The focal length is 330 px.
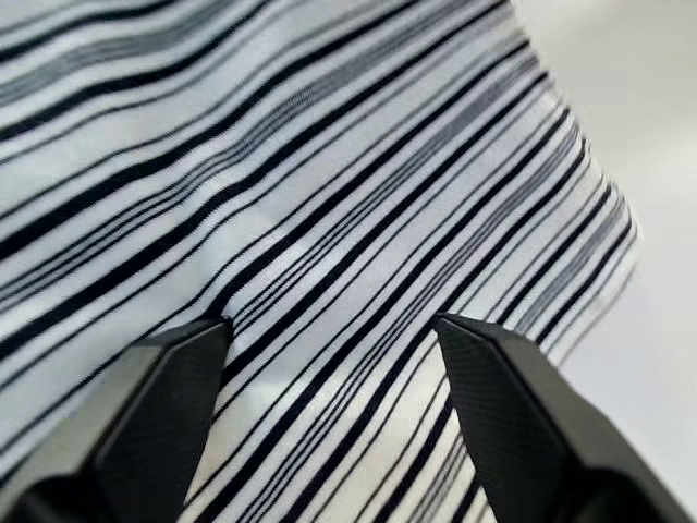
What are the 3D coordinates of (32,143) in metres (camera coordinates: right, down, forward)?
(-0.079, -0.036, 0.082)

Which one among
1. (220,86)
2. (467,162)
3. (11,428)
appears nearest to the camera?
(11,428)

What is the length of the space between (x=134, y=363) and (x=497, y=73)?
0.584 ft

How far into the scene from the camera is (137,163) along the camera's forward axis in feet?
0.305

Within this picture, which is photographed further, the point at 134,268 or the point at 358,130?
the point at 358,130

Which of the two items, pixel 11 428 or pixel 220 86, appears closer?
pixel 11 428

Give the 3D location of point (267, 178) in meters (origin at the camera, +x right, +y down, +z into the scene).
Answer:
(-0.025, -0.035, 0.107)

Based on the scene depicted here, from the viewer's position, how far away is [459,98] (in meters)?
0.141

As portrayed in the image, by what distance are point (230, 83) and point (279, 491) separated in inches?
4.90

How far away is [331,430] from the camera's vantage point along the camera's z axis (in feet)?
0.342

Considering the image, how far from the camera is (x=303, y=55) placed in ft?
0.368

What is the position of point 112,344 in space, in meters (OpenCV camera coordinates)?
(-0.059, 0.015, 0.084)

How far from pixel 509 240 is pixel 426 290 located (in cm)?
4.9

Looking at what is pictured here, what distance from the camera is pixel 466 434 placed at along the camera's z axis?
0.276 feet

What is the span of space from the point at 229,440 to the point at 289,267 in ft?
0.176

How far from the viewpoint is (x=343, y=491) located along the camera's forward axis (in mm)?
103

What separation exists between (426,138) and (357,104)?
0.031 meters

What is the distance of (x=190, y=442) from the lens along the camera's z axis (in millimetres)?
76

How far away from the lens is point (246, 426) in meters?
0.097

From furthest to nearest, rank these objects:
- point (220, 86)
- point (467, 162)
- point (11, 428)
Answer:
point (467, 162) → point (220, 86) → point (11, 428)

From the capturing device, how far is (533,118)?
154 millimetres

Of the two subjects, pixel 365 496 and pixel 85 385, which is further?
pixel 365 496

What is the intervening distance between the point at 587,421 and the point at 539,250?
0.108 m
